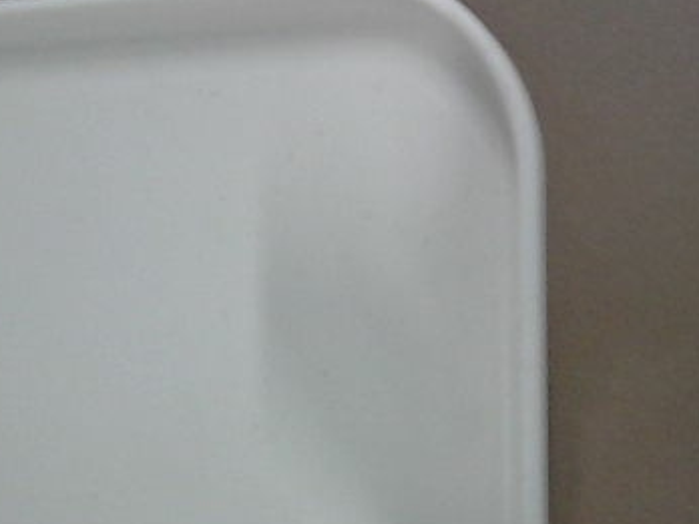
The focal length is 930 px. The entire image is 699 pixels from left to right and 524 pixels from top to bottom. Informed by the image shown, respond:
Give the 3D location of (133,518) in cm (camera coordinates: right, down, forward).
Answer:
(-4.9, 5.9, 22.9)

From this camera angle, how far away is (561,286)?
22.7cm

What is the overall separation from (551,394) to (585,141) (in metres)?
0.063

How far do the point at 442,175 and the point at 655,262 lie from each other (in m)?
0.057

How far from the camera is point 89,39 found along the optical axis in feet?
0.775

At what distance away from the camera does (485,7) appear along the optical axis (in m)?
0.229

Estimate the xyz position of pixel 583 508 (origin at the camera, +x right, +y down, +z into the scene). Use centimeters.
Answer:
(5.8, 6.1, 23.0)

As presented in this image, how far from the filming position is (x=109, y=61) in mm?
236

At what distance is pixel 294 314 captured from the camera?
0.716 ft

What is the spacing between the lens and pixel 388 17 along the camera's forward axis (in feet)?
0.691

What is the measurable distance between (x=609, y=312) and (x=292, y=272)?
77 mm

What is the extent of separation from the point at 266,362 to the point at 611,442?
0.281 ft

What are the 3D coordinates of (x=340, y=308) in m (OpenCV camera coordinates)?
(-0.002, 0.010, 0.216)

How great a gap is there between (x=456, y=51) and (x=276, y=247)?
62 mm

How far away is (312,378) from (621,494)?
0.081 meters

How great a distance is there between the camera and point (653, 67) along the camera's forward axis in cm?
21.4

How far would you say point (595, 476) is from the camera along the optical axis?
22.8cm

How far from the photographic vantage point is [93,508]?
232 millimetres
